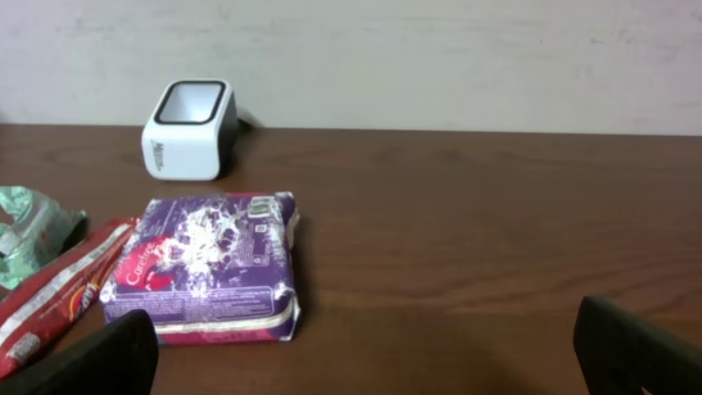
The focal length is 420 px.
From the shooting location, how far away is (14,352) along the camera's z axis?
26.5cm

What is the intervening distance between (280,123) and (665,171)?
502 mm

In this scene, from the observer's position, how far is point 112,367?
79 mm

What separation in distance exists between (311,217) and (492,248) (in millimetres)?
175

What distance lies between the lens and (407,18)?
0.519 m

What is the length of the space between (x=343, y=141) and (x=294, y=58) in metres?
0.129

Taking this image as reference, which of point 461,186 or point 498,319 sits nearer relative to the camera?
point 498,319

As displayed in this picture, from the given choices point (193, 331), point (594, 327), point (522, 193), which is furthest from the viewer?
point (522, 193)

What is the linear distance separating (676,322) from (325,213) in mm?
302

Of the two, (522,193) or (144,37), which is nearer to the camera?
(522,193)

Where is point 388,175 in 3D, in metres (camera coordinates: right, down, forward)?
(0.044, -0.026, 0.489)

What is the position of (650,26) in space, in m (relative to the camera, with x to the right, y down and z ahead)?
(0.374, -0.214, 0.506)

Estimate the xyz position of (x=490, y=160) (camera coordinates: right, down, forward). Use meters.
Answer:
(0.174, -0.045, 0.513)

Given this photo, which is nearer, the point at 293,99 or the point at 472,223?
the point at 472,223

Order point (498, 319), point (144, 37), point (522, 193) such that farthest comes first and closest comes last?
point (144, 37) → point (522, 193) → point (498, 319)

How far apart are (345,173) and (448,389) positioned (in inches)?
11.20

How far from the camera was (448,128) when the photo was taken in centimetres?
59.4

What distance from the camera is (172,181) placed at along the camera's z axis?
0.484 m

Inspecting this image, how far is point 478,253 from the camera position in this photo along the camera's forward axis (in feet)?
1.207

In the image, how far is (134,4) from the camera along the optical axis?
534 mm

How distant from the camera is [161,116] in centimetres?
47.4

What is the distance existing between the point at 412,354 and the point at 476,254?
12.4 cm

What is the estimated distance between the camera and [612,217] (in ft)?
1.349
